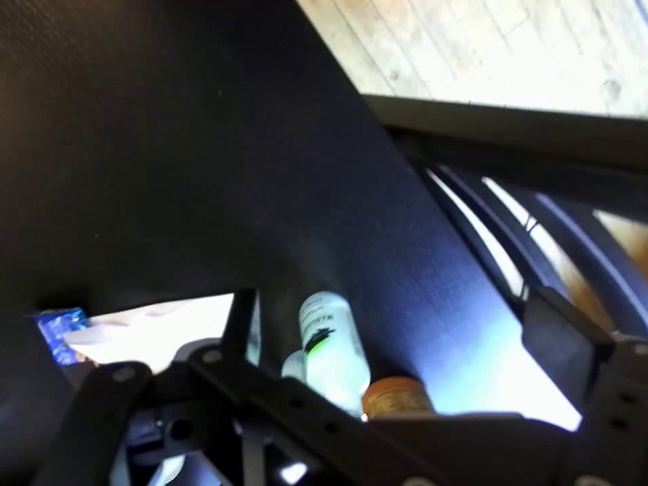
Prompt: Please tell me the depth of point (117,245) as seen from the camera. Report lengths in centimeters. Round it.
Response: About 42 centimeters.

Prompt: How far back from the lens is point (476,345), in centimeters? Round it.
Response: Looks like 51 centimeters.

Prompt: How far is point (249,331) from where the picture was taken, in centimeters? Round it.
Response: The camera is 13 centimeters from point (249,331).

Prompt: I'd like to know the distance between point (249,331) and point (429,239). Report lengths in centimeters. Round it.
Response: About 34 centimeters.

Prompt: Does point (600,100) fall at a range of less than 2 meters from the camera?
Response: yes

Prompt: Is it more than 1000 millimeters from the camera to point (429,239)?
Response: no

